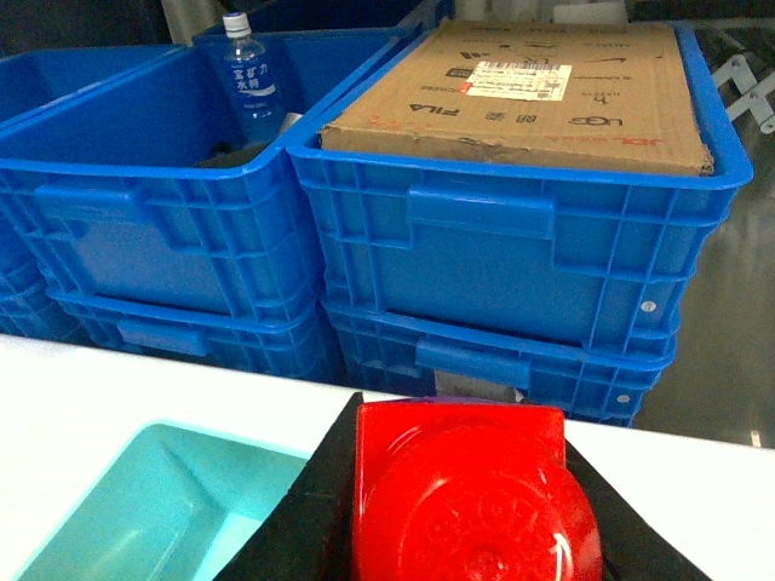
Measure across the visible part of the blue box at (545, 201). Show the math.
True size ≈ 29.7 cm
Opposite edges: (315, 215), (736, 190)
Apparent size = sqrt((736 - 315)^2 + (215 - 190)^2) = 422 px
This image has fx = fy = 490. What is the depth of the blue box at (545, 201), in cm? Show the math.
Distance from the camera = focal length * true size / apparent size = 490 * 29.7 / 422 = 34.5 cm
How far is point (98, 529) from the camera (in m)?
0.29
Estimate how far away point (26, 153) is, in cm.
48.7
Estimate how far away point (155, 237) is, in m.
0.42
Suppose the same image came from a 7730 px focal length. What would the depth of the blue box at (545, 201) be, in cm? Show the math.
Distance from the camera = focal length * true size / apparent size = 7730 * 29.7 / 422 = 544.0 cm
